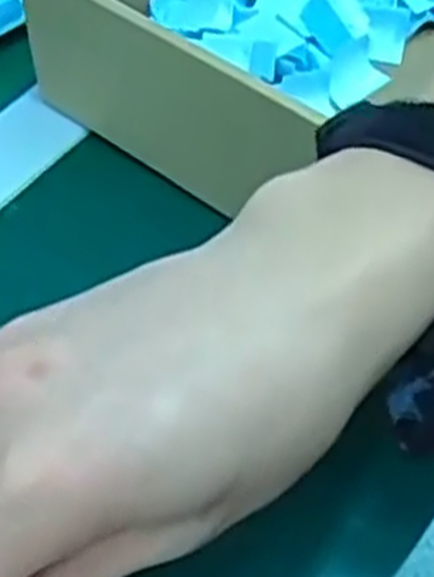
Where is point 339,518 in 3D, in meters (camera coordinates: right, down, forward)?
(0.041, 0.077, 0.316)

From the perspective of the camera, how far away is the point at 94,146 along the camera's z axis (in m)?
0.430

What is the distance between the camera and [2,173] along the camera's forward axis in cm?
42.3

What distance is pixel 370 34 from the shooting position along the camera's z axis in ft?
1.504

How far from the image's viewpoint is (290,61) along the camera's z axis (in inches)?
17.21

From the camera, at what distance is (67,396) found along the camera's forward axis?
211 millimetres

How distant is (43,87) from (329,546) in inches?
9.41

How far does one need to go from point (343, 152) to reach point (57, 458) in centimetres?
11.8

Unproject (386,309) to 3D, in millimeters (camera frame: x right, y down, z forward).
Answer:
(41, 6, 234)

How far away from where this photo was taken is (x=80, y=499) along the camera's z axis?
0.674 feet

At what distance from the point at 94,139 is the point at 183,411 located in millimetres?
245

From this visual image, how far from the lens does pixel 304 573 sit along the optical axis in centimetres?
30.7

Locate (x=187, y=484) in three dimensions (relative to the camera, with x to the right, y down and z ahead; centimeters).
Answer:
(-0.7, 4.5, 21.5)

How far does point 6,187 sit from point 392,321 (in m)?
0.230

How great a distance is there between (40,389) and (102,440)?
0.78 inches

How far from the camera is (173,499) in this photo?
0.709ft

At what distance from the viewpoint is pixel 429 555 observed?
31.4 cm
